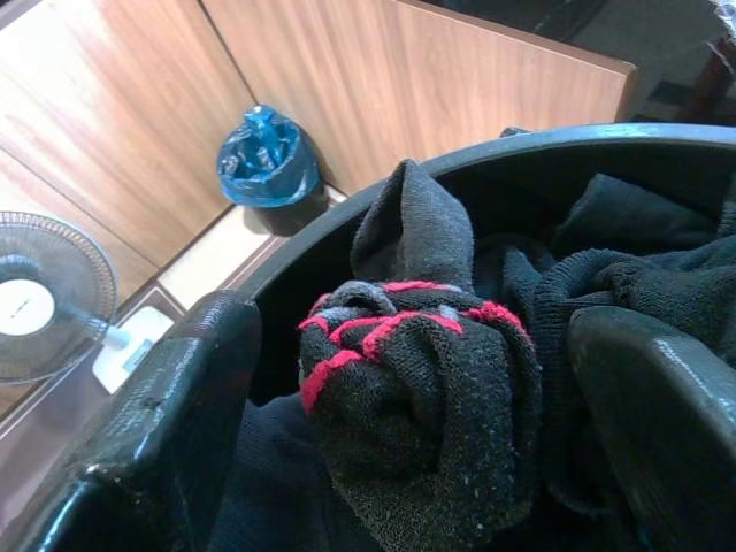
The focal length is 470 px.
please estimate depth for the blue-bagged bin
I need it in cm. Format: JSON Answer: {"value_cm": 116.5}
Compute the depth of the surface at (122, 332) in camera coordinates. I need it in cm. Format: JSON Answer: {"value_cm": 109.6}
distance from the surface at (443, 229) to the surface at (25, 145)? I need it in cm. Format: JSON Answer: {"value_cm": 106.0}
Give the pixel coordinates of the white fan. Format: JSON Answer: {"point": [35, 304]}
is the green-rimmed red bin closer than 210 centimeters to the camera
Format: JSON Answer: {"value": null}
